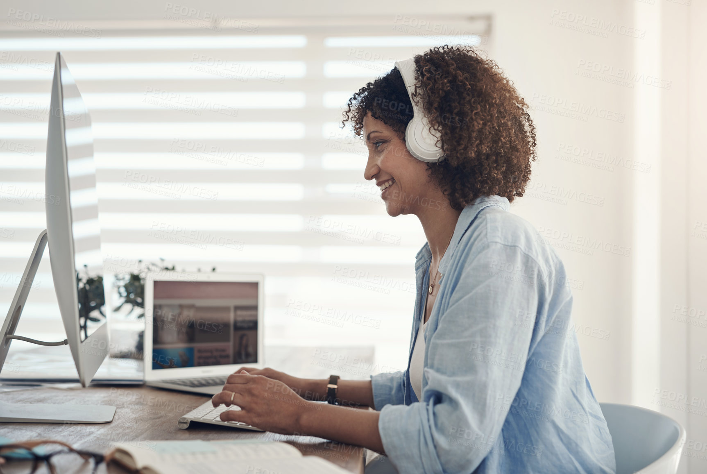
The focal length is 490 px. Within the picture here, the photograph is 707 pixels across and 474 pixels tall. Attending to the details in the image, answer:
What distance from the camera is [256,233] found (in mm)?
2594

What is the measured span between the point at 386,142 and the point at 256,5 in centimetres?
168

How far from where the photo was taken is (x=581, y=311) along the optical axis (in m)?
2.36

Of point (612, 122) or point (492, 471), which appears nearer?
point (492, 471)

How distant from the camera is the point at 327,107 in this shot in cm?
260

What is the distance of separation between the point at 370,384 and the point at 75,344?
2.24ft

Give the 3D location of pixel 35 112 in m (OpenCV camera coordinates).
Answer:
(-1.75, -0.69, 2.67)

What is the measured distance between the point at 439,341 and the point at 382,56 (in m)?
2.04

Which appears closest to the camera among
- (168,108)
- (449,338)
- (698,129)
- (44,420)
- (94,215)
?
(449,338)

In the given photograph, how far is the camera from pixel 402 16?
8.06ft

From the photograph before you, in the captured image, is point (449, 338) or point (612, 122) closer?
point (449, 338)

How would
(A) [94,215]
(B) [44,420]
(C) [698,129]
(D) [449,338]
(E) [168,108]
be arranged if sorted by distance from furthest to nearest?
1. (E) [168,108]
2. (C) [698,129]
3. (A) [94,215]
4. (B) [44,420]
5. (D) [449,338]

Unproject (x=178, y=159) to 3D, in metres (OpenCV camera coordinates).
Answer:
(-0.94, -0.42, 2.62)

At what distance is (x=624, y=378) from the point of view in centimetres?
230

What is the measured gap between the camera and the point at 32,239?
8.71ft

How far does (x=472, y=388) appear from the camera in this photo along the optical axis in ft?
2.57

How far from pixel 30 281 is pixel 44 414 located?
0.29 metres

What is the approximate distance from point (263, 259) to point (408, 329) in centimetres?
86

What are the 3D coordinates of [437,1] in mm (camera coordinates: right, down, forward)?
(420, -1177, 2426)

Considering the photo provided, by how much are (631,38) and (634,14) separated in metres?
0.11

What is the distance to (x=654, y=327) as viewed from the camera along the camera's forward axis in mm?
2232

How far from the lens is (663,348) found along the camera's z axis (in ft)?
7.20

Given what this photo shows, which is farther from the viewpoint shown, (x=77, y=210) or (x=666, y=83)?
(x=666, y=83)
